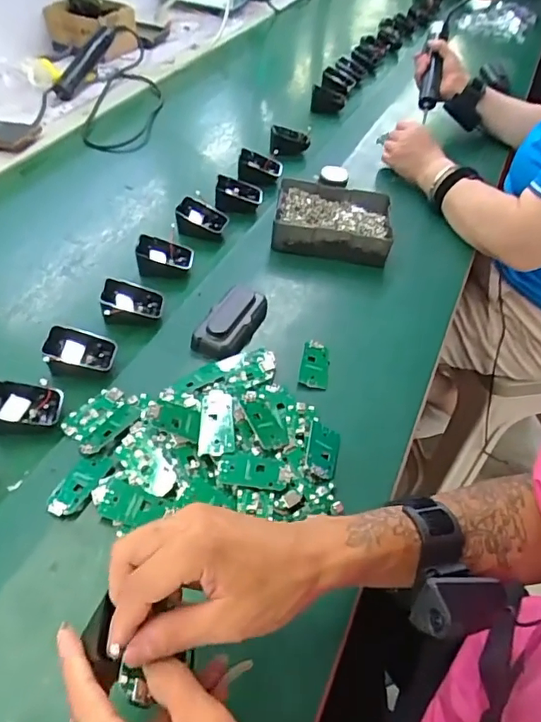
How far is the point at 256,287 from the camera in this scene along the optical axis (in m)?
0.647

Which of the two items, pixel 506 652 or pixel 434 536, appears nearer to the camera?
pixel 434 536

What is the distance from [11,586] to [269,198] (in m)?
0.624

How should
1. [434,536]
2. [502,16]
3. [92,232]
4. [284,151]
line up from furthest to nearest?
1. [502,16]
2. [284,151]
3. [92,232]
4. [434,536]

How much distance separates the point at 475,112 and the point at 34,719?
1106 mm

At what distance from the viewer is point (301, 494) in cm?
46.3

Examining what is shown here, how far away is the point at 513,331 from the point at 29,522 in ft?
2.468

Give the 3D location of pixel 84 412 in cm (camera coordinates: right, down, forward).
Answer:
(-18.1, 5.0, 50.7)

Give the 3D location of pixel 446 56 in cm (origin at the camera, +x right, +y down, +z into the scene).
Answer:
(34.4, -59.5, 101.8)

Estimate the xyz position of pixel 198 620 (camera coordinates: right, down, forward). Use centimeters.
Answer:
(-3.9, 14.2, 28.6)

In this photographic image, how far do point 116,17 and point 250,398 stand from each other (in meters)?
1.082

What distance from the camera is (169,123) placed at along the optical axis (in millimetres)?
945

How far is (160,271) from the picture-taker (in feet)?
2.132

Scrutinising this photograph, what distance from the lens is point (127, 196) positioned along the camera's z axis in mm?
785

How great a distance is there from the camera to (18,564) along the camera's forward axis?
414 millimetres

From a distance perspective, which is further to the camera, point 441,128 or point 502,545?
point 441,128

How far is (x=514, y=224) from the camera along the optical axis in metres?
0.713

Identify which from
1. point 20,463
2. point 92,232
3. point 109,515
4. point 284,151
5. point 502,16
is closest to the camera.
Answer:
point 109,515

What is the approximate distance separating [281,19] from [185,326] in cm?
127.0

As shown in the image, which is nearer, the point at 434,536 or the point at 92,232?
the point at 434,536

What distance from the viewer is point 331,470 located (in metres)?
0.481

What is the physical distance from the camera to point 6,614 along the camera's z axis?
0.393 metres

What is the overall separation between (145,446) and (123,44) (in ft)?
3.542
